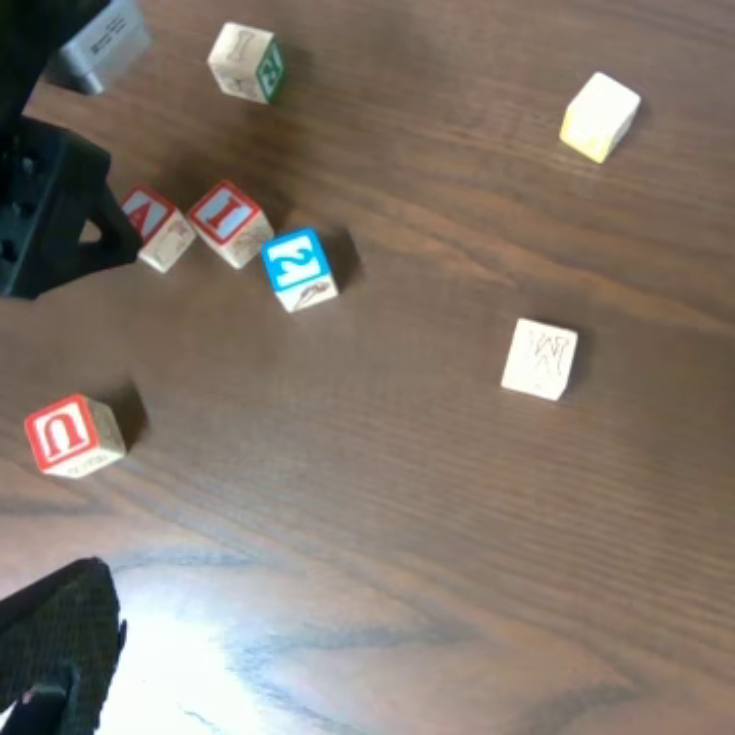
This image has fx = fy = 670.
| the red-printed block at <72, 429> distance from the pale block at <540, 366> | 23.0 cm |
| estimated width of the pale block at <540, 366> | 3.0 cm |
| the pale block at <540, 366> camera range | 32.4 cm |
